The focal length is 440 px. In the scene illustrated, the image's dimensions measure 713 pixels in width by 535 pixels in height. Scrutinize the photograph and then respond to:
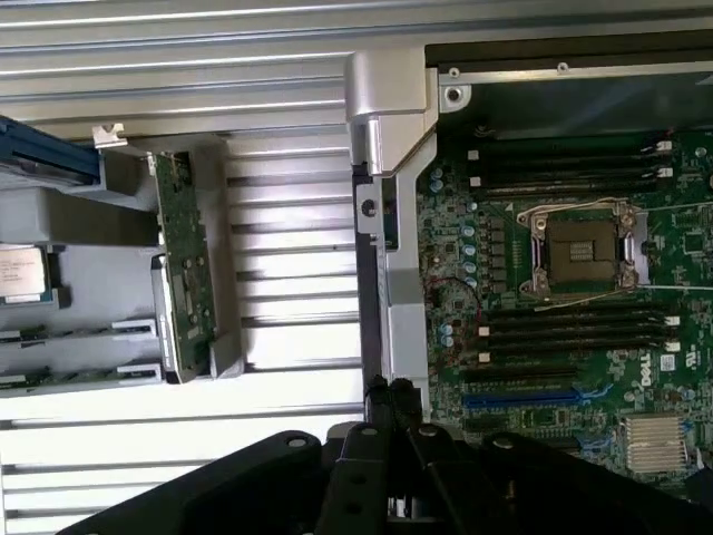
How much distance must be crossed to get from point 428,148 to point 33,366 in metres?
0.37

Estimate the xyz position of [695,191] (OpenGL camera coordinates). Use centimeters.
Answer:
(27.2, 6.5, -34.6)

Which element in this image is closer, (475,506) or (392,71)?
(475,506)

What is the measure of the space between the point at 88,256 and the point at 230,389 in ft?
0.53

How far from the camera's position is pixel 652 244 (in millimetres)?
349

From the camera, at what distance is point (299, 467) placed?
0.10 metres

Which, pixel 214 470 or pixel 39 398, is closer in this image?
pixel 214 470

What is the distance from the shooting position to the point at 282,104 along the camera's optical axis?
14.39 inches

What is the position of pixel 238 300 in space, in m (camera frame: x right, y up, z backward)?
(-0.099, -0.024, -0.374)

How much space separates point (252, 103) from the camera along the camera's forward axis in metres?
0.37

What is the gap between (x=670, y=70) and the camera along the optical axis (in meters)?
0.20

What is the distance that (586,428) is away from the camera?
356 mm

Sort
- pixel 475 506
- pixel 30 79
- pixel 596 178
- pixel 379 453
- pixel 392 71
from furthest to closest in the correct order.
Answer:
pixel 30 79
pixel 596 178
pixel 392 71
pixel 379 453
pixel 475 506

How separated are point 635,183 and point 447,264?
161mm

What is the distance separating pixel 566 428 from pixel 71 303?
0.42 metres

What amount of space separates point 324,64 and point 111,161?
18.6cm

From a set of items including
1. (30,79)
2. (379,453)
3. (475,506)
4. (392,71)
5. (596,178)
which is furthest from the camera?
(30,79)

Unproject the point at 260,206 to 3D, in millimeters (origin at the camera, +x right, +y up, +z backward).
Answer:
(-81, 56, -371)

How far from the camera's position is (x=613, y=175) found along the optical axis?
1.132 feet

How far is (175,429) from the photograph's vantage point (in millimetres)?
376

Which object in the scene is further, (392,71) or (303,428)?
(303,428)

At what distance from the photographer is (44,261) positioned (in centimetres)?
35.3

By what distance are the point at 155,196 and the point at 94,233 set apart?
0.10m
